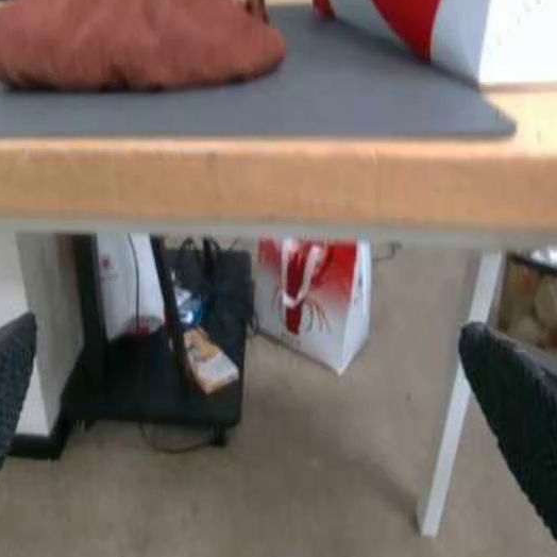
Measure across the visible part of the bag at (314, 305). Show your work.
Physical size ≈ 30.1 cm
Edges: (255, 303), (369, 308)
Size in the image = sqrt((369 - 255)^2 + (308 - 303)^2) = 114 px
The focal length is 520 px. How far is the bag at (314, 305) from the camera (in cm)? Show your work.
Depth = focal length * physical size / size in the image = 520 * 30.1 / 114 = 137.3 cm
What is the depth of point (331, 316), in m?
1.298
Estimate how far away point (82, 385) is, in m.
1.241
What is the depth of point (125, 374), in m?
1.253
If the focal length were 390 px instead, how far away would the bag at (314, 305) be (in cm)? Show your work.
Depth = focal length * physical size / size in the image = 390 * 30.1 / 114 = 103.0 cm
